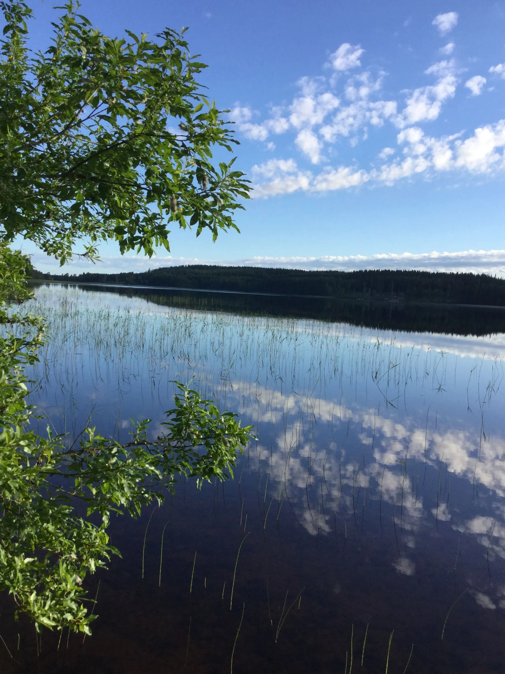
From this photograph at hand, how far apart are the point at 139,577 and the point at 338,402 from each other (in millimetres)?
8382

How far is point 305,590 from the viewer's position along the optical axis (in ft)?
16.1

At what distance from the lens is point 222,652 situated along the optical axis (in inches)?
163

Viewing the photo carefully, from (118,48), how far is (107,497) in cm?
316

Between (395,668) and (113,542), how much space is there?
3.53m

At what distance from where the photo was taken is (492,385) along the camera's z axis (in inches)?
609

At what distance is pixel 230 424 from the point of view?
3.94m

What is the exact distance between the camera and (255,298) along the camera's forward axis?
7306cm

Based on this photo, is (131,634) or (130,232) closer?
(130,232)

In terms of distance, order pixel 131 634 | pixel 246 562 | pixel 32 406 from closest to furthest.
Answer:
pixel 32 406, pixel 131 634, pixel 246 562

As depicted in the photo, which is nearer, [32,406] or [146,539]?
[32,406]

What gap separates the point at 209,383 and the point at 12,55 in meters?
10.4

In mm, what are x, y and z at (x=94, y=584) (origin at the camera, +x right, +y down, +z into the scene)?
(-1810, 2836, 4797)

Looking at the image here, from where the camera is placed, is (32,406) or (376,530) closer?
(32,406)

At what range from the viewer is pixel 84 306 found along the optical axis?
3372 centimetres

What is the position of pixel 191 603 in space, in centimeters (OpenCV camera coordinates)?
(-68, 296, 464)

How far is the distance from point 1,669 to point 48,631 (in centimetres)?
44

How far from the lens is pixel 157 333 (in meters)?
22.0

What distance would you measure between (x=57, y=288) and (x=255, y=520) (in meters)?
69.8

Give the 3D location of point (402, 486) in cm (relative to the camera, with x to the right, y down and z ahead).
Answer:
(267, 267, 745)

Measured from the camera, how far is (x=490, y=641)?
171 inches

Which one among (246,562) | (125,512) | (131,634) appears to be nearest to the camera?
(131,634)

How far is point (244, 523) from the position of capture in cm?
616
